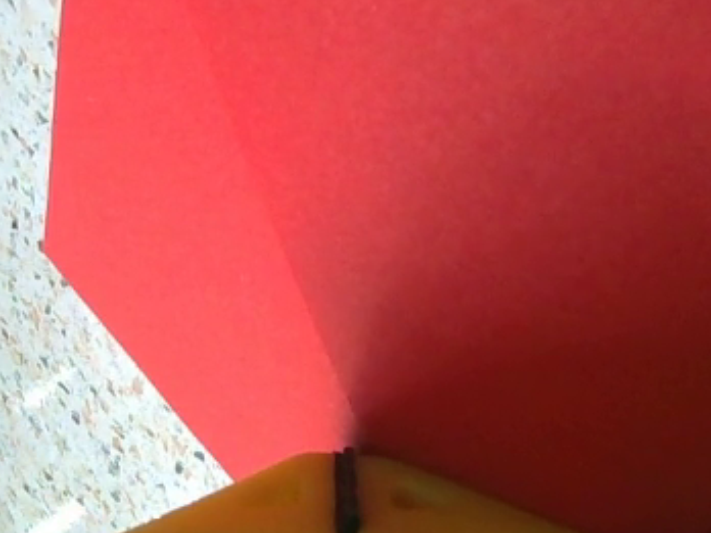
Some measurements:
what's the real distance the surface at (x=456, y=15) to the surface at (x=658, y=531)
(in centimeters) Answer in a sentence.
The 3D distance between the surface at (x=456, y=15) and the surface at (x=658, y=531) comes to 4.6 cm.
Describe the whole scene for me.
A large red sheet, which looks like folded paper, fills most of the view, with its right side in shadow. To the left is a pale surface covered in small brown and grey speckles. At the bottom edge are the yellow tips of the gripper, with a dark strip between them.
Find the depth of the surface at (x=366, y=446). (in centimeters) Answer in a sentence.
Measured from the camera, the surface at (x=366, y=446) is 9.2 cm away.
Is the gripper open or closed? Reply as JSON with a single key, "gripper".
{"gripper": "closed"}
Which of the two, the surface at (x=31, y=250) or the paper near (x=540, y=172), is further from the camera? Answer in a sentence.
Measured from the camera, the farther of the surface at (x=31, y=250) and the paper near (x=540, y=172) is the surface at (x=31, y=250).
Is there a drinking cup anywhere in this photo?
No, there isn't one.
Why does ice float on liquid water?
Ice floats because it is less dense than liquid water.
Report the depth value at the surface at (x=658, y=531). (in centimeters) Answer in a sentence.
Seen from the camera, the surface at (x=658, y=531) lies at a depth of 6.9 cm.
